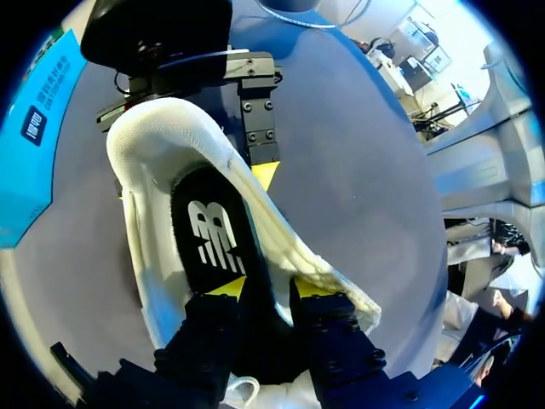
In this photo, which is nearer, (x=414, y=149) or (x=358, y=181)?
(x=358, y=181)

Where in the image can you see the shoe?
(144, 153)

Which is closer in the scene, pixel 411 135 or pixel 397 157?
pixel 397 157

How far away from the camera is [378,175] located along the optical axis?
8.19 inches

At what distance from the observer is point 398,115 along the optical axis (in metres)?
0.247

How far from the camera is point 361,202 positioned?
19.5cm

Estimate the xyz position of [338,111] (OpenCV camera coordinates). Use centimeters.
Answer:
(9.2, -13.3, 20.7)

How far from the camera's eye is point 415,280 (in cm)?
20.9

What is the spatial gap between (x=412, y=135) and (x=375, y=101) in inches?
4.21

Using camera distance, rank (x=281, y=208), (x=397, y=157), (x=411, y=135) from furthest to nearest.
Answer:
1. (x=411, y=135)
2. (x=397, y=157)
3. (x=281, y=208)

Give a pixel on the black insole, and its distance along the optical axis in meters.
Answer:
[213, 239], 0.118 meters

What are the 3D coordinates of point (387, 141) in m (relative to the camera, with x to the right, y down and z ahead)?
(0.183, -0.106, 0.224)

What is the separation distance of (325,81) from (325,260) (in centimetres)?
24.9

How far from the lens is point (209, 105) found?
169 millimetres

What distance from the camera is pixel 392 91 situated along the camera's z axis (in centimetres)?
25.9

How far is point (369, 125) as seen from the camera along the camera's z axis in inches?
8.59

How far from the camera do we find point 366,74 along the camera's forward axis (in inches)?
9.66

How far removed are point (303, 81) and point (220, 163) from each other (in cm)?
21.8

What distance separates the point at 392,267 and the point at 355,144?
6.92 inches
